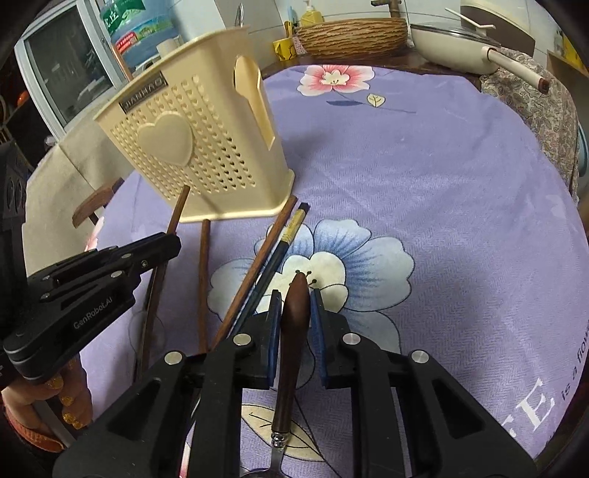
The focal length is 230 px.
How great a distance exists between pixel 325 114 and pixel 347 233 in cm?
21.8

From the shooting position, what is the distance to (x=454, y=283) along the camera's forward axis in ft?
0.376

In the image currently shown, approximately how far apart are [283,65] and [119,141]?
80.3 centimetres

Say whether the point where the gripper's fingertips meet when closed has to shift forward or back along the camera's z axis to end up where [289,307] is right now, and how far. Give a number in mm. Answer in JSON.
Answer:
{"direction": "back", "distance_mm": 20}

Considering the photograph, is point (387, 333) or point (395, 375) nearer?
point (395, 375)

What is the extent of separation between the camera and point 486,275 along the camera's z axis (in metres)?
0.107

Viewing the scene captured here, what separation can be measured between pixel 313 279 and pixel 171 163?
0.481 feet

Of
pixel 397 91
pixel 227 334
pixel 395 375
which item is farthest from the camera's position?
pixel 397 91

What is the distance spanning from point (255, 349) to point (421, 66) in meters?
0.705

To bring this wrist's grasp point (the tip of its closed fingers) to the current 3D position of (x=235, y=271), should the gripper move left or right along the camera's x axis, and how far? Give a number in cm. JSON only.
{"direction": "left", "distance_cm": 4.8}

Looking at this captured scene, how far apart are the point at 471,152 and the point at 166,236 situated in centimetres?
29.1

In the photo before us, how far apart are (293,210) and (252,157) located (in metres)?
0.060

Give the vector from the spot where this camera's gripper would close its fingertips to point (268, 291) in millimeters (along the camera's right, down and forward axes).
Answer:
(-19, 2, 28)

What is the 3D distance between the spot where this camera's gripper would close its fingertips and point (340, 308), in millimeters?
29

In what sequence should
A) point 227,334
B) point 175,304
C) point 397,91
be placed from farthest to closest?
point 397,91 → point 175,304 → point 227,334

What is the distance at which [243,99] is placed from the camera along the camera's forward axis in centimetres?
12.3

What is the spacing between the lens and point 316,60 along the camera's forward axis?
607 mm

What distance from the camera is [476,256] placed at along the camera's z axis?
0.118 metres

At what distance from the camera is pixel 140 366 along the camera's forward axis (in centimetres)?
13.7

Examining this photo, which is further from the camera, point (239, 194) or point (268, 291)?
point (239, 194)

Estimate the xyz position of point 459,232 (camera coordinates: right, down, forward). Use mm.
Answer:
(119, -3, 132)

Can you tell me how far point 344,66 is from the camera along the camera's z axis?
0.357m

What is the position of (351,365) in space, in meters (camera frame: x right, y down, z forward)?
(0.019, 0.044, 0.066)

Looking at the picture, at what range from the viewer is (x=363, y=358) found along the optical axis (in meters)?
0.064

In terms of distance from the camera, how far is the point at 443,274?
121 millimetres

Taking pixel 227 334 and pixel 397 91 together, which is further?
pixel 397 91

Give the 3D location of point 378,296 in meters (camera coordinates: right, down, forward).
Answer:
(0.052, 0.036, 0.130)
